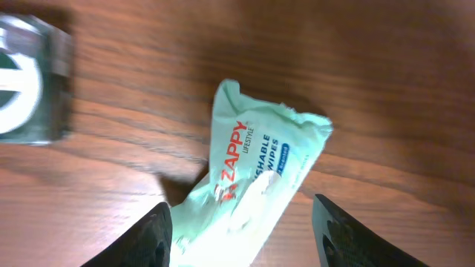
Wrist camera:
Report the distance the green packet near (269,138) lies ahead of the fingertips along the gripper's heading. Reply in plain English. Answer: The along-axis distance from the fingertips to the green packet near (269,138) works out to 2.1 inches.
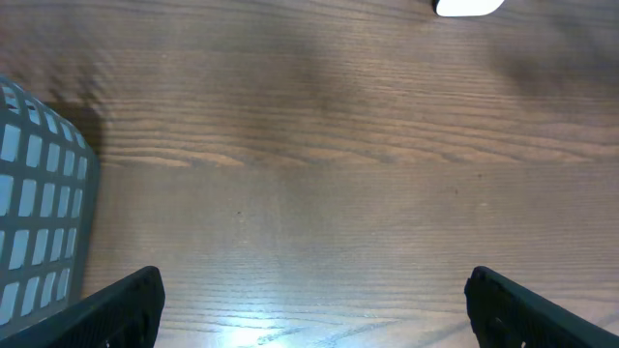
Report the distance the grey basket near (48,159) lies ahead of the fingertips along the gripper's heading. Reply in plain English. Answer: The along-axis distance from the fingertips to the grey basket near (48,159) works out to 6.2 inches.
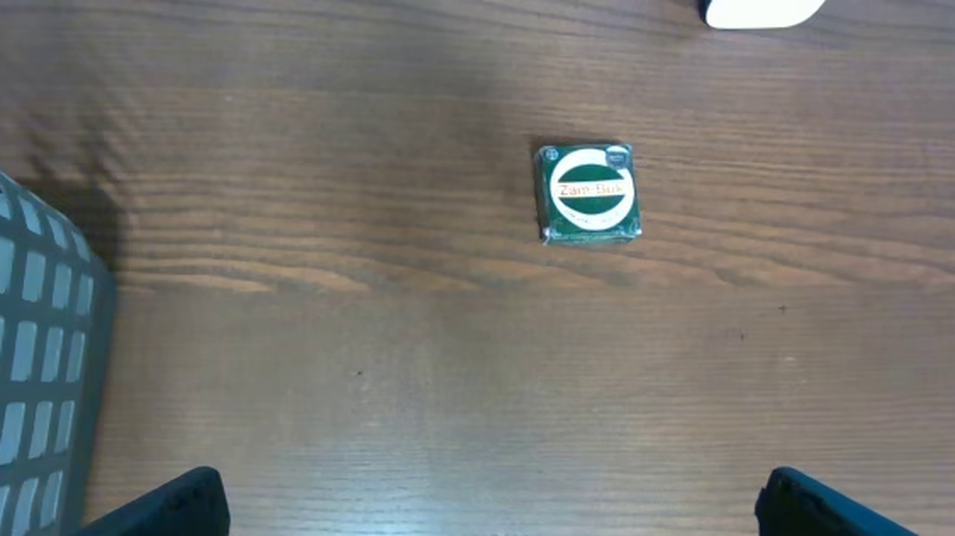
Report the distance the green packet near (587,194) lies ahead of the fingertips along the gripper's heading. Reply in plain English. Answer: The along-axis distance from the fingertips to the green packet near (587,194) works out to 11.5 inches.
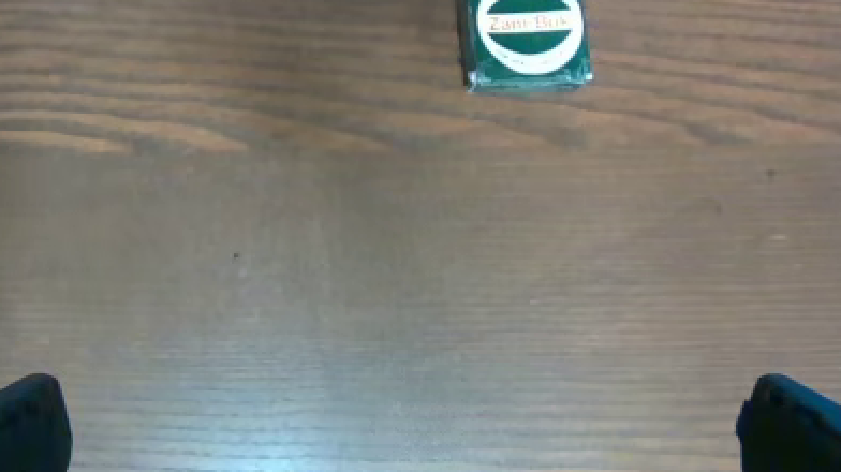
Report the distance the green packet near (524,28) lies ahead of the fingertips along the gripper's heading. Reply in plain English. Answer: The along-axis distance from the fingertips to the green packet near (524,28) works out to 11.3 inches.
